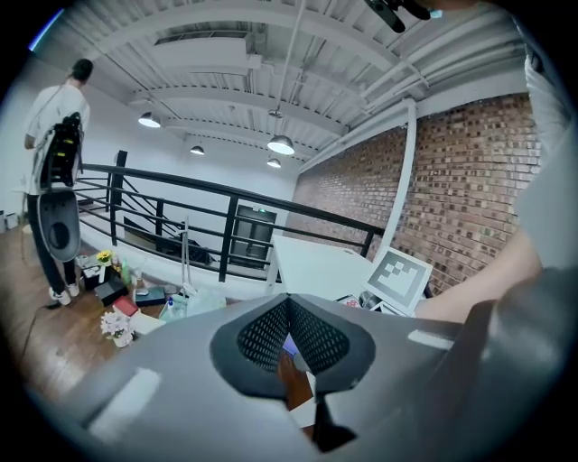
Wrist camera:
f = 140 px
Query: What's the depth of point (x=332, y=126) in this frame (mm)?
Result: about 2475 mm
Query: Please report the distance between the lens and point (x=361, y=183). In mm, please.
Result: about 1905 mm
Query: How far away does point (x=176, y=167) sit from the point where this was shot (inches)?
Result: about 183.0 in
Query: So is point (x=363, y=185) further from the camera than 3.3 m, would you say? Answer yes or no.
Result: no
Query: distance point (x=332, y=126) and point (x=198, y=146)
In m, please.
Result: about 4.548 m
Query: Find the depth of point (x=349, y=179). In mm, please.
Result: about 2246 mm
